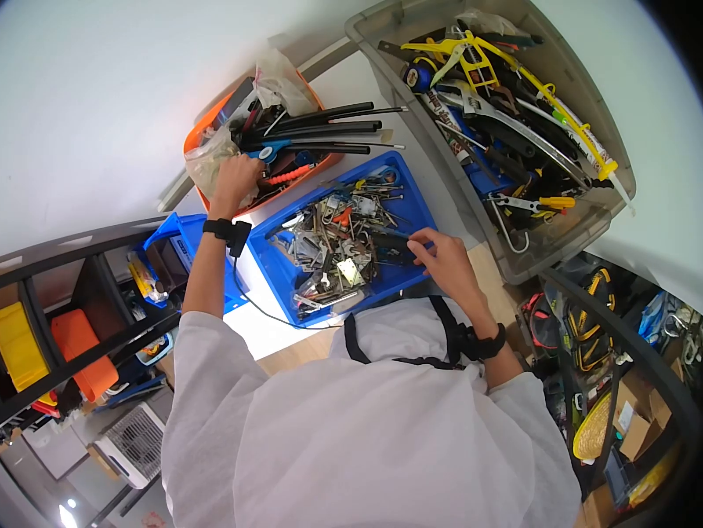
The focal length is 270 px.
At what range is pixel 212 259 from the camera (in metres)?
0.399

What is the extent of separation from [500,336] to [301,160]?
49.1cm

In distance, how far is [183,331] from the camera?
342 mm

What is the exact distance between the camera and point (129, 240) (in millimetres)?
823

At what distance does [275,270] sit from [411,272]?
1.203ft

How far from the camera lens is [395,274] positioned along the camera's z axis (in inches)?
27.16

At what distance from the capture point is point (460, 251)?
38.5 cm

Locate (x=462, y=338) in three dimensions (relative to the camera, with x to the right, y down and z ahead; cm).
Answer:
(18.4, 11.9, 40.6)

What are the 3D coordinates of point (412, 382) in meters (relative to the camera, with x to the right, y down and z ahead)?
(0.087, 0.160, 0.338)

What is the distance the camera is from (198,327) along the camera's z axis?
34.7 centimetres

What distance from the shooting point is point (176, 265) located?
66.8 centimetres

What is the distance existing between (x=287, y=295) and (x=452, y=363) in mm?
467

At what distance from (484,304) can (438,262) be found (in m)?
0.098

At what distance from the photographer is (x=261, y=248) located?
2.271ft

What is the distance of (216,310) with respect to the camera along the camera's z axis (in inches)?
15.44

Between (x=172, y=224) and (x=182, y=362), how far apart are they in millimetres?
472

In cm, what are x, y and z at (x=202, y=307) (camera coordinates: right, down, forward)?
(-23.1, 6.9, 37.1)

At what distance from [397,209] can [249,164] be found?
36.1cm
